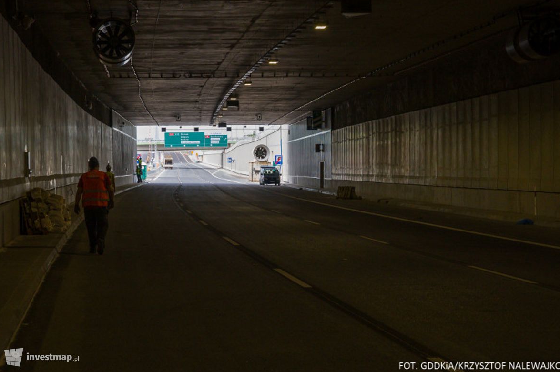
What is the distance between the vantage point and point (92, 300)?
9588 mm

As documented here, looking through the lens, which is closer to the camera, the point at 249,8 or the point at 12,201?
the point at 12,201

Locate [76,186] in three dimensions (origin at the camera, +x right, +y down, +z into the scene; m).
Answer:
(-9.69, 0.02, 34.73)

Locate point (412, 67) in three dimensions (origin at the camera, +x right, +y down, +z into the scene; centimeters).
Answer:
(610, -542, 3343)

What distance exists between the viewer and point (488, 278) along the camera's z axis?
37.1 ft

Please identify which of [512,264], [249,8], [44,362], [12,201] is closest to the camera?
[44,362]

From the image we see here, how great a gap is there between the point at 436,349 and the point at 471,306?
2.35 metres

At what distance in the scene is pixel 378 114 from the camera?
43.3 metres

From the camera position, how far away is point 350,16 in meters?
19.4

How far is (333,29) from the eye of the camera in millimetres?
24250

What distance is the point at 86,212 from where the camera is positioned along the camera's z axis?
14590mm

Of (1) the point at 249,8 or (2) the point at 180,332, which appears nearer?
(2) the point at 180,332

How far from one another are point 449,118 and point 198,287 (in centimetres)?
2352

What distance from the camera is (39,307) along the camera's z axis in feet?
29.7

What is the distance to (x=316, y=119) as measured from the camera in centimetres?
5744

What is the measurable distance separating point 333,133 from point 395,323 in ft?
158

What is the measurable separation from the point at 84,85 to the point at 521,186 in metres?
24.0

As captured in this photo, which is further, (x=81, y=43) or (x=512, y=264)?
(x=81, y=43)

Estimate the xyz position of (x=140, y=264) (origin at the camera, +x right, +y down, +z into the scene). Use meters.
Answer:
(-2.52, 1.43, 13.22)

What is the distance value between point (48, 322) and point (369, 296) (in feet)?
13.4

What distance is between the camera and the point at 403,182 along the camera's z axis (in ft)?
126

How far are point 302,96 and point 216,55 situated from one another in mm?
17362

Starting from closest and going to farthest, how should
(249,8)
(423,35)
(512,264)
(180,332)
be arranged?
(180,332) → (512,264) → (249,8) → (423,35)
